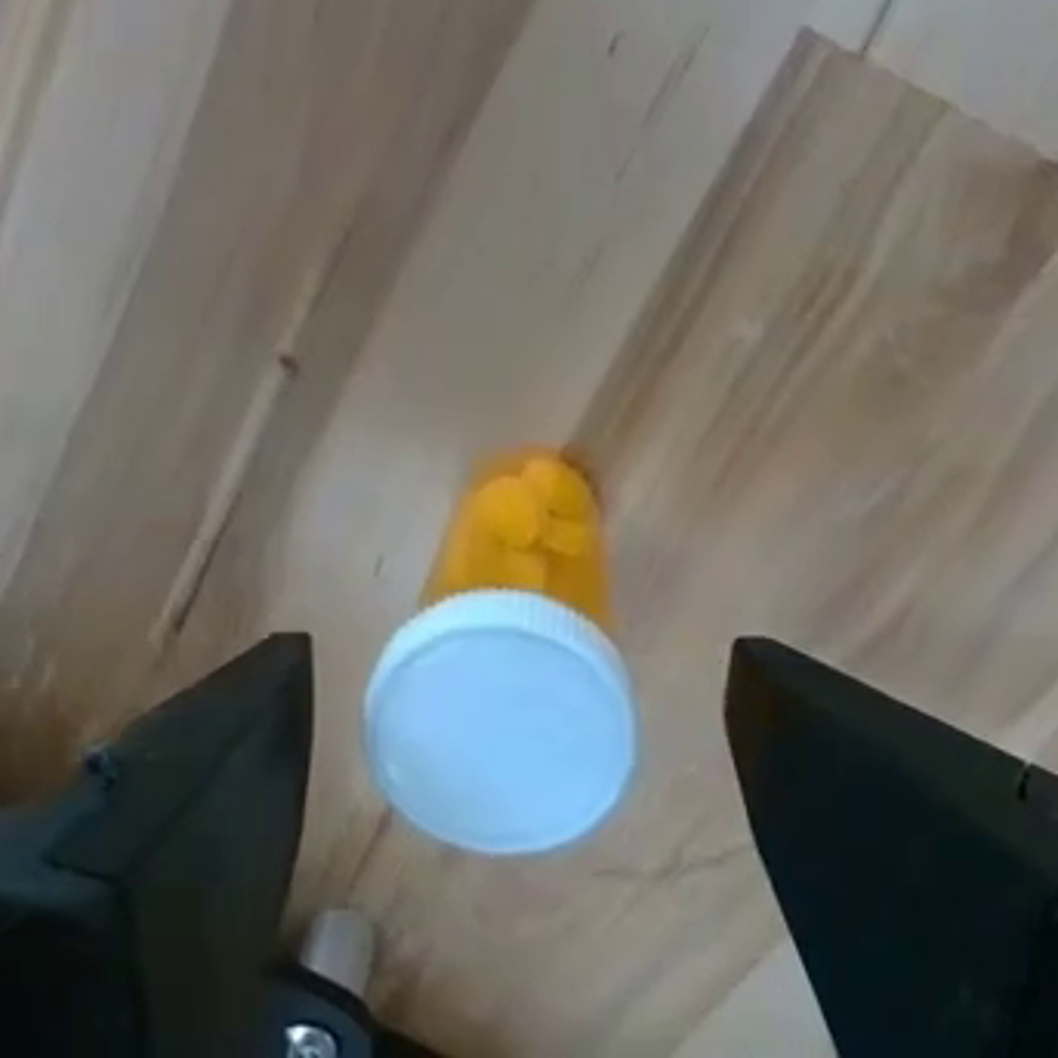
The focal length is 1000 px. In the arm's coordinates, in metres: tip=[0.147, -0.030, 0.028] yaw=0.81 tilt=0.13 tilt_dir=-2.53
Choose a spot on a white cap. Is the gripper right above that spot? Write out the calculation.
White cap: pixel (498, 692)
Going straight down, the gripper lands at: (540, 685)
Offset right in the image ≈ -0.005 m
Offset up in the image ≈ -0.001 m
Image right, in the arm's axes = (cos(yaw), sin(yaw)) = (cos(0.81), sin(0.81)) = (0.689, 0.724)
Image up, in the arm's axes = (-sin(yaw), cos(yaw)) = (-0.724, 0.689)
Move = offset right × image right + offset up × image up = -0.005 × (0.689, 0.724) + (-0.001) × (-0.724, 0.689) = (-0.003, -0.004) m
Target = tip + move = (0.147, -0.030) + (-0.003, -0.004) = (0.144, -0.034) m
Length of the move = √((-0.003)² + (-0.004)²) = 0.005 m
Lined up (within 0.02 m)? 0.005 < 0.02, so yes
